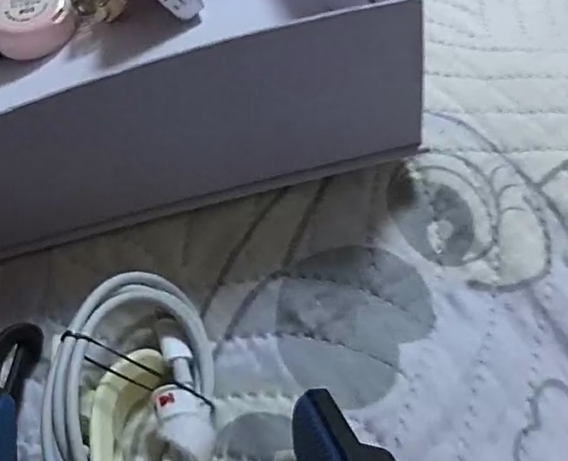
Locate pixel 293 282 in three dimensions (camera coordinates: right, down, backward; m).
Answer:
(0.003, 0.016, -0.164)

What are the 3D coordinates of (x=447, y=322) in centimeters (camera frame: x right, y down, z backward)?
(5.2, 2.7, -15.8)

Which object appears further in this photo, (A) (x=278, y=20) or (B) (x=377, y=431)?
(A) (x=278, y=20)

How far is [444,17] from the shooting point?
0.777ft

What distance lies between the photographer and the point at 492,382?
14.6 centimetres

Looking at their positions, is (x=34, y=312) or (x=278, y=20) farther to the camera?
(x=278, y=20)

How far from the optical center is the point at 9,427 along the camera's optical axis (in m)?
0.103

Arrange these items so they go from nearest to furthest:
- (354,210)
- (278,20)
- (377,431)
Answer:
(377,431)
(354,210)
(278,20)

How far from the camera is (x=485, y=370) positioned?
0.486 feet

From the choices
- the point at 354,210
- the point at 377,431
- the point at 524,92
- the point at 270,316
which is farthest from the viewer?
the point at 524,92

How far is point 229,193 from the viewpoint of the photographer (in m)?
0.176

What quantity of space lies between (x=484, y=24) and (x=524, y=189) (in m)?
0.098

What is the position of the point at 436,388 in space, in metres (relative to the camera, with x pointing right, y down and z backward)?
(0.046, 0.045, -0.145)

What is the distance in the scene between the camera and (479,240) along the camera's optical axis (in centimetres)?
17.5

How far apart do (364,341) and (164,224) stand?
0.078 meters

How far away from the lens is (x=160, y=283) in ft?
0.497

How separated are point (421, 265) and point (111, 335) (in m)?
0.102

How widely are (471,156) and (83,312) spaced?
0.148 metres

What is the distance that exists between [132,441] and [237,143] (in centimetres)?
9.5

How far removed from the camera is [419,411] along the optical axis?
0.462 ft

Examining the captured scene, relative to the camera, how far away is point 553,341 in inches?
5.98

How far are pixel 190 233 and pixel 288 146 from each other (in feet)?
0.144

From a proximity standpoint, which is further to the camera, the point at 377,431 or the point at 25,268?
the point at 25,268
